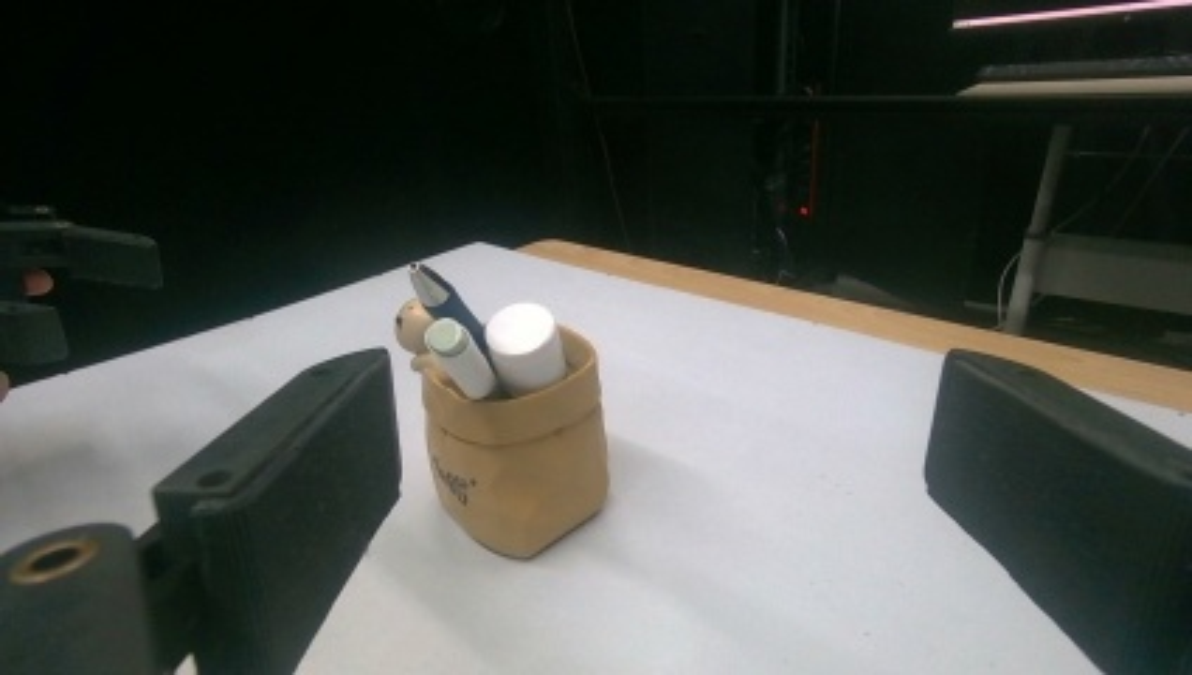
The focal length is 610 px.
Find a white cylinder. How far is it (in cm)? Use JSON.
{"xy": [518, 330], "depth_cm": 21.6}
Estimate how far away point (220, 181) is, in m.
1.037
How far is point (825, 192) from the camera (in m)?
2.057
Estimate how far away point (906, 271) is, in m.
1.832
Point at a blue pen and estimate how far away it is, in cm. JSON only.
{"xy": [437, 293], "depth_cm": 19.1}
